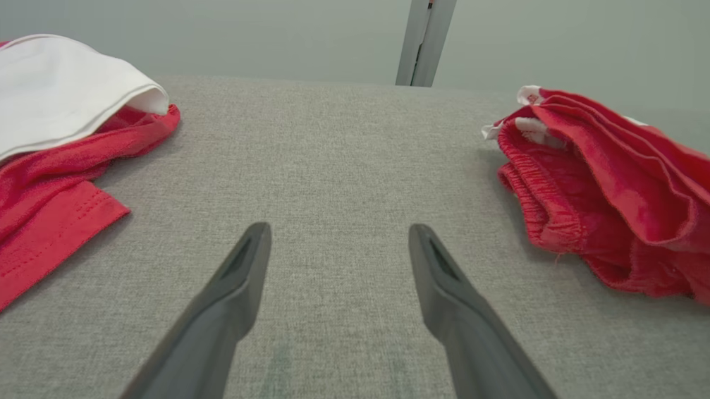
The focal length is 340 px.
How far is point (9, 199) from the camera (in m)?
0.171
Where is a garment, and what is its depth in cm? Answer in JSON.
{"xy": [665, 218], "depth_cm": 14.4}
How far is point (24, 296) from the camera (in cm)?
15.3
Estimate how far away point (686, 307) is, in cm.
17.5
